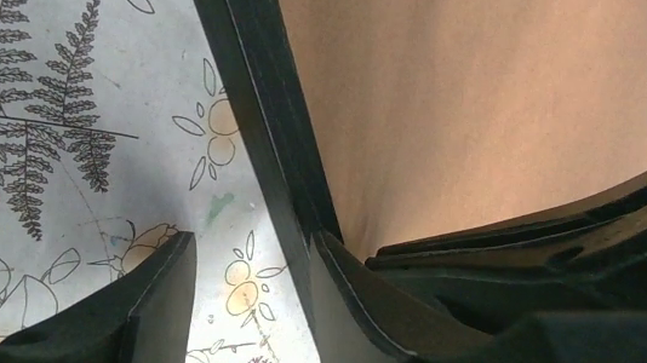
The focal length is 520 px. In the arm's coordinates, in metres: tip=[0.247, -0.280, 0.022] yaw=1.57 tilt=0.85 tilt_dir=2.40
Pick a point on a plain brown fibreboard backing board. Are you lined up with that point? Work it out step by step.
Plain brown fibreboard backing board: at (505, 34)
Where the gripper would land if lowered straight down: (226, 221)
Offset right in the picture ~ 0.132 m
Offset up in the picture ~ 0.055 m
Picture right, in the arm's axes = (cos(yaw), sin(yaw)) = (cos(1.57), sin(1.57)) = (0.001, 1.000)
Picture up, in the arm's axes = (-sin(yaw), cos(yaw)) = (-1.000, 0.001)
Move = offset right * picture right + offset up * picture up = 0.132 * (0.001, 1.000) + 0.055 * (-1.000, 0.001) = (-0.055, 0.132) m
New position = tip + move = (0.247, -0.280) + (-0.055, 0.132) = (0.192, -0.148) m
Distance to move = sqrt((-0.055)**2 + 0.132**2) = 0.143 m
Lined up (within 0.02 m)? 0.143 >= 0.02, so no
